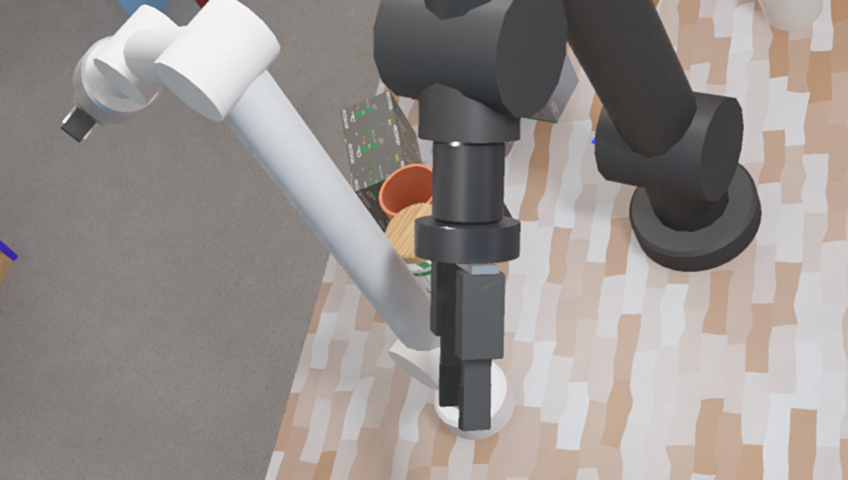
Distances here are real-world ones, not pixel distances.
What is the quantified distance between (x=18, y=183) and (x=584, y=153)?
207.0 centimetres

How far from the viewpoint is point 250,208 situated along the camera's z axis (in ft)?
8.689

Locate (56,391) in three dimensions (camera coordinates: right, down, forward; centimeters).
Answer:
(-77.9, 32.1, 255.9)

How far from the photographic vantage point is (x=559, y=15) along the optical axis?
0.858m

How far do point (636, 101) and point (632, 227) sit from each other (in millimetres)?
226

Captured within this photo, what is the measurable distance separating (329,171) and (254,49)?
0.435 feet

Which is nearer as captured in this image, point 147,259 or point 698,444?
point 698,444

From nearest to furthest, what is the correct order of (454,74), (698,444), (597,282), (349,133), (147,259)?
(454,74), (698,444), (597,282), (349,133), (147,259)

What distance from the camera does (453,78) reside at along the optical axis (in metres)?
0.831

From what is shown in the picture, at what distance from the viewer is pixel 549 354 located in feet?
3.907

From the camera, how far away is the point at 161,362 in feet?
8.175

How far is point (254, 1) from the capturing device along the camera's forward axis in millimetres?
3067

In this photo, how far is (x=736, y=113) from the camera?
1.094 meters

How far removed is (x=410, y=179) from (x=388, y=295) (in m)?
0.325

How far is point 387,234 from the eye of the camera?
3.954 feet

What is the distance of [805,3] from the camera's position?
126.9cm

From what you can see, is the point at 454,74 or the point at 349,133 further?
the point at 349,133

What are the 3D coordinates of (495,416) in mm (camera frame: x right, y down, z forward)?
(68, 167, 1143)

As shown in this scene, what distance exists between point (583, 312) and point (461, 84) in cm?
43.4

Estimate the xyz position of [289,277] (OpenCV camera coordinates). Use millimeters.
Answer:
(-277, 77, 2490)

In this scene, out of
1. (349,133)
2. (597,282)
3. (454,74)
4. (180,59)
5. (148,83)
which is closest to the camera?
(180,59)

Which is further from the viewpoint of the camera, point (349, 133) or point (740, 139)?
point (349, 133)

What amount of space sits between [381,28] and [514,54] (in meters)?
0.100
